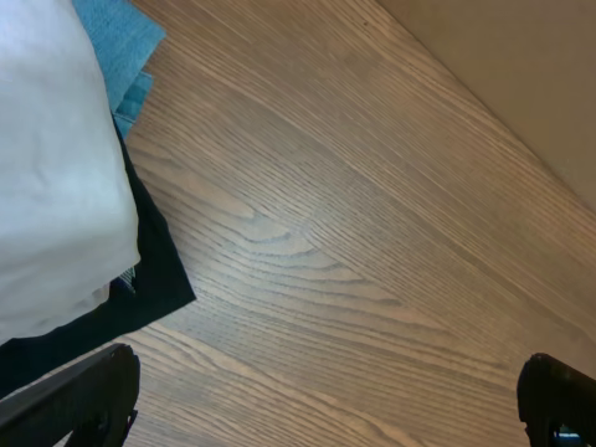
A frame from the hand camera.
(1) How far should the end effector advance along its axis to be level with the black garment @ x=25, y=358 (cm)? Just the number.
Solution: 12.6
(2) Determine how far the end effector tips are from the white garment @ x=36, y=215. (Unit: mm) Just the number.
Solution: 178
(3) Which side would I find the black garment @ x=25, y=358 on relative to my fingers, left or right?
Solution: left
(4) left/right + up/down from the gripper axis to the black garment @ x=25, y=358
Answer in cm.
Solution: 20.2 to the left and 12.3 down
